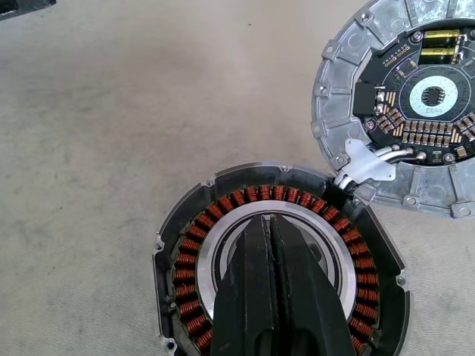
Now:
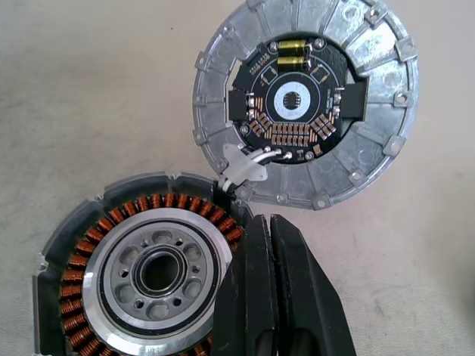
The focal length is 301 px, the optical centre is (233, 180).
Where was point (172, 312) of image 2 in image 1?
hidden
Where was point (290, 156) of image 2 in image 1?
[423, 156]
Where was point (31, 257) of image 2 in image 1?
[128, 243]
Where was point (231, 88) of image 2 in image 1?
[359, 80]
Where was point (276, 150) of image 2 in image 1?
[406, 149]
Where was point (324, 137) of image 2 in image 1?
[472, 138]
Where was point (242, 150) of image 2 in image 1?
[367, 147]
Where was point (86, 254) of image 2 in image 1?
[197, 239]
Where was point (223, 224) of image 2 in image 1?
[338, 223]
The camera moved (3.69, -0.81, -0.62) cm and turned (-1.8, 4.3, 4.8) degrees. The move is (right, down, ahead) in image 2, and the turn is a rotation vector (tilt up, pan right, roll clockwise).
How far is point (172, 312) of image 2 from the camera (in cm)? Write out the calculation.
Match in image 1: hidden, so can't triangulate
Depth ≈ 10.6 cm
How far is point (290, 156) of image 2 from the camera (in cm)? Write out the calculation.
Match in image 1: (423, 156)
Lens distortion: small
Corrected for the turn = (423, 156) rotated by (1.8, -4.3, -4.8) degrees = (391, 133)
Parallax in x = 391 - 290 = 101 px
Pixels from centre = 391 - 233 = 158 px
Depth = (focal length · move right - pixels from centre · move ahead) / parallax = (301 · 3.69 - 158 · (-0.62)) / 101 = (1110.69 - (-97.96)) / 101 = 1208.65 / 101 = 12.0 cm
